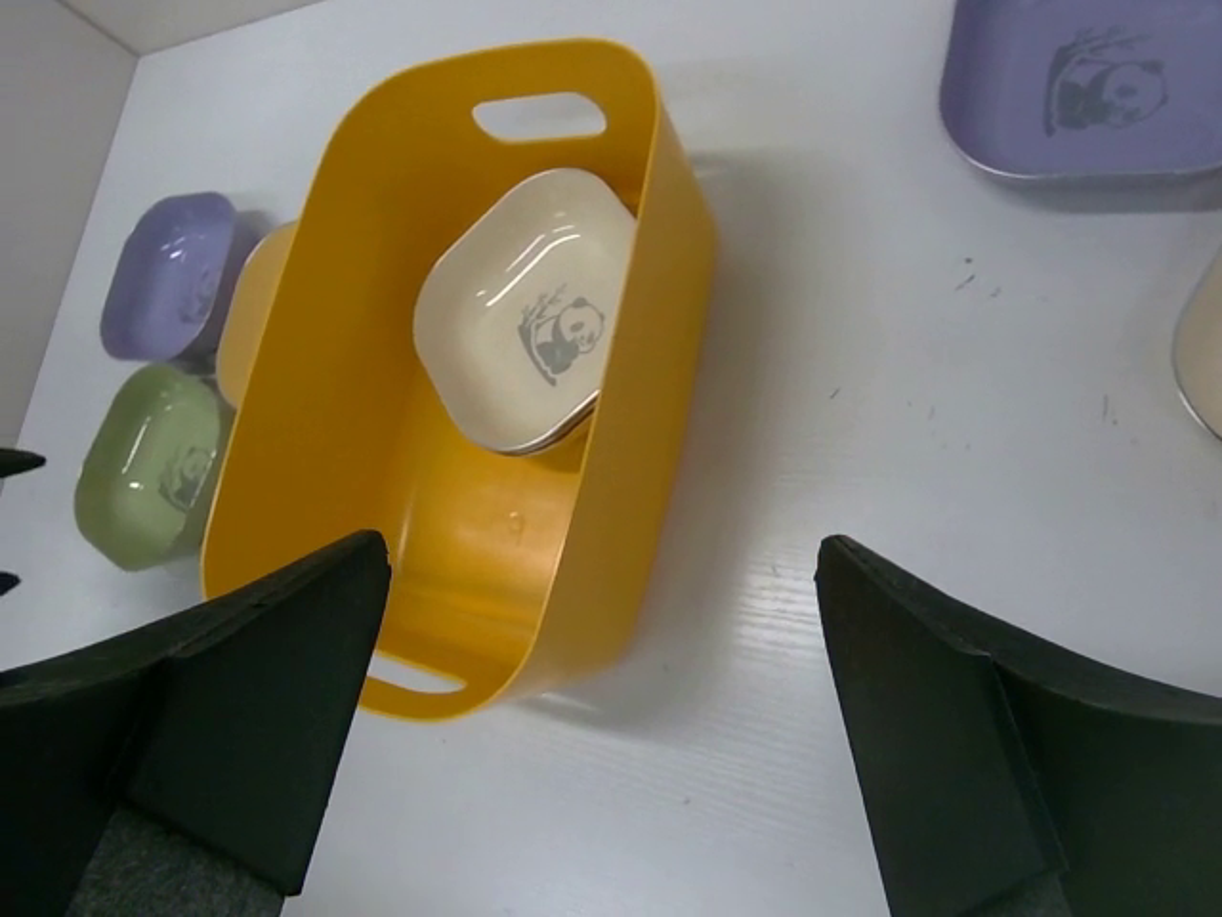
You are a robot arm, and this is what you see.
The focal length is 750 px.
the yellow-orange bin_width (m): 0.23
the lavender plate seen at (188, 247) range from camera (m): 0.63
